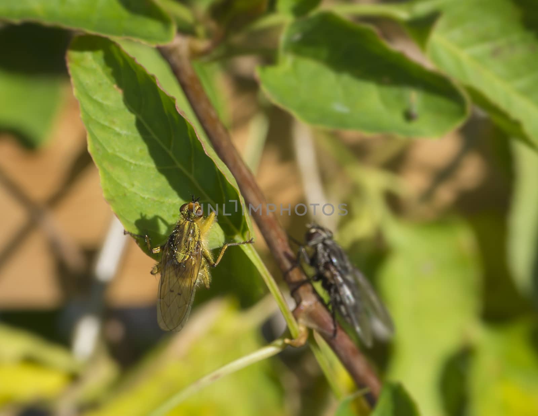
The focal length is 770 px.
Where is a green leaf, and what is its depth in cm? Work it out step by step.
Position in the image: (146, 146)
Edge pixels: (74, 41), (216, 242)
Span in pixels = √((216 - 74)² + (242 - 41)²) = 246 px
Real span ≈ 1.6 cm
Depth = focal length × real span / span in pixels = 770 × 1.6 / 246 = 5.0 cm
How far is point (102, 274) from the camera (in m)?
0.086
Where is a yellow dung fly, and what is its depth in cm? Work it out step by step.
Position in the image: (184, 264)
Edge pixels: (166, 330), (198, 198)
Span in pixels = √((198 - 166)² + (330 - 198)²) = 136 px
Real span ≈ 1.1 cm
Depth = focal length × real span / span in pixels = 770 × 1.1 / 136 = 6.2 cm
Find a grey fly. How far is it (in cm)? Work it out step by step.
Position in the image: (344, 285)
Edge pixels: (306, 231), (381, 337)
Span in pixels = √((381 - 306)² + (337 - 231)²) = 130 px
Real span ≈ 1.1 cm
Depth = focal length × real span / span in pixels = 770 × 1.1 / 130 = 6.5 cm
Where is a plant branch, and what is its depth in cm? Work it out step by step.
Position in the image: (269, 221)
Edge pixels: (166, 46), (371, 404)
Span in pixels = √((371 - 166)² + (404 - 46)²) = 413 px
Real span ≈ 2.8 cm
Depth = focal length × real span / span in pixels = 770 × 2.8 / 413 = 5.2 cm
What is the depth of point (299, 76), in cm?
6.0
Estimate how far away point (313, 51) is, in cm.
5.9
